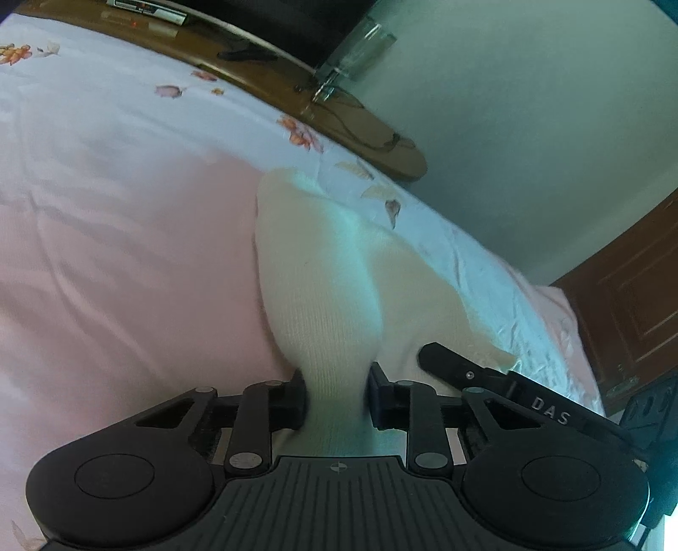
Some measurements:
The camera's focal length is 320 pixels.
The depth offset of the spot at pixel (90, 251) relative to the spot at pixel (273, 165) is -6.0 inches.
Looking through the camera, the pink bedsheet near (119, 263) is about 5.7 inches away.
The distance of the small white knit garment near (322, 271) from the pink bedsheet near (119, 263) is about 4.5 inches.
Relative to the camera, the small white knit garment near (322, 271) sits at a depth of 6.2 inches.
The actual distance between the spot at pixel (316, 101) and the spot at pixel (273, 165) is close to 22.1 inches.
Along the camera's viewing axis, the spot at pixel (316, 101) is 27.9 inches out.
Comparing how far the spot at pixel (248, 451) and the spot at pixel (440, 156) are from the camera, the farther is the spot at pixel (440, 156).
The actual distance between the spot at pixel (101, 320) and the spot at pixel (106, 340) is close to 0.4 inches.
